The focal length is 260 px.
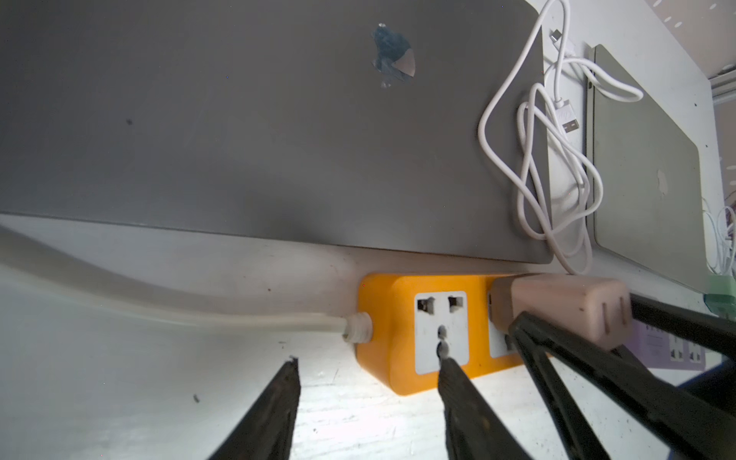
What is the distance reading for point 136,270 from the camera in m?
0.100

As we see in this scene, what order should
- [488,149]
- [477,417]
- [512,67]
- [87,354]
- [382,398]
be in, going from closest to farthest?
[477,417], [87,354], [382,398], [488,149], [512,67]

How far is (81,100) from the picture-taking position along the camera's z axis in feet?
0.298

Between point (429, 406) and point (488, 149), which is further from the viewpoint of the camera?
point (488, 149)

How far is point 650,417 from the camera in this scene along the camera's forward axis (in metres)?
0.090

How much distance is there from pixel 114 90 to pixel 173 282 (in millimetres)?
71

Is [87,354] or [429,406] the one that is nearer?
[87,354]

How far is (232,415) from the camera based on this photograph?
0.110 m

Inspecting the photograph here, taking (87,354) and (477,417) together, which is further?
(87,354)

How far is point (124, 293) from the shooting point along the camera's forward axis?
0.098 metres

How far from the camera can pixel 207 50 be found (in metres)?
0.110

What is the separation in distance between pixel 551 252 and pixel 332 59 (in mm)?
208

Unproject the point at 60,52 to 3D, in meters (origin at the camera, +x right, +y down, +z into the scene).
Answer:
(-0.107, -0.057, 0.090)

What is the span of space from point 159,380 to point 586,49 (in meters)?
0.447

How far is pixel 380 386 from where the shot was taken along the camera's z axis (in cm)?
14.2

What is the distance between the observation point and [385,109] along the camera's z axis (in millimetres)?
146

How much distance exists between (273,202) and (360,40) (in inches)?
3.89

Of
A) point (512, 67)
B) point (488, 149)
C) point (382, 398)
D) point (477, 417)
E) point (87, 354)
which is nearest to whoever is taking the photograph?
point (477, 417)

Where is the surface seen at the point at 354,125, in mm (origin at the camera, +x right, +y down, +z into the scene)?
(-6, -50, 136)

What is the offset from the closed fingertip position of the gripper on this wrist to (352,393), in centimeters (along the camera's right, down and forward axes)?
(-0.7, 3.2, 3.9)

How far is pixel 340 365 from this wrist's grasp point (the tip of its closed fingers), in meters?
0.044

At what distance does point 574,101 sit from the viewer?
0.264 m

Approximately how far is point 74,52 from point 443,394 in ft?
0.569

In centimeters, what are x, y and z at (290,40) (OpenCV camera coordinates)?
(-3.7, -8.4, 12.5)

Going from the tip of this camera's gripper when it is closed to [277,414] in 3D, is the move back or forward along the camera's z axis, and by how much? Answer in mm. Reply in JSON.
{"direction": "back", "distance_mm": 22}

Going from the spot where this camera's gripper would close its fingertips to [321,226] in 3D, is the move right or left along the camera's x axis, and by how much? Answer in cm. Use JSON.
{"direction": "left", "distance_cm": 2.1}

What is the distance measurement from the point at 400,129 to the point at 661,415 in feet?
0.498
